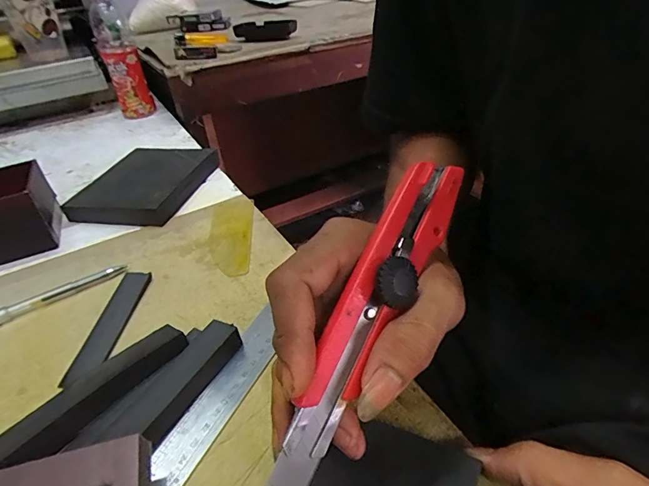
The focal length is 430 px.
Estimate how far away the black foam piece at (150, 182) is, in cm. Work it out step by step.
Opposite edges: (62, 209), (217, 154)
True size ≈ 19.3 cm
Size in pixels = √((217 − 62)² + (209 − 154)²) = 164 px
Depth = focal length × true size / size in pixels = 430 × 19.3 / 164 = 50.6 cm
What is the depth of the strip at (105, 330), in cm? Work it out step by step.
Opposite edges: (138, 272), (69, 387)
True size ≈ 10.1 cm
Size in pixels = √((138 − 69)² + (387 − 272)²) = 134 px
Depth = focal length × true size / size in pixels = 430 × 10.1 / 134 = 32.4 cm
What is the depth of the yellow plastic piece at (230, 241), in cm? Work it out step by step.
Opposite edges: (235, 197), (229, 277)
True size ≈ 7.7 cm
Size in pixels = √((235 − 229)² + (277 − 197)²) = 80 px
Depth = focal length × true size / size in pixels = 430 × 7.7 / 80 = 41.4 cm
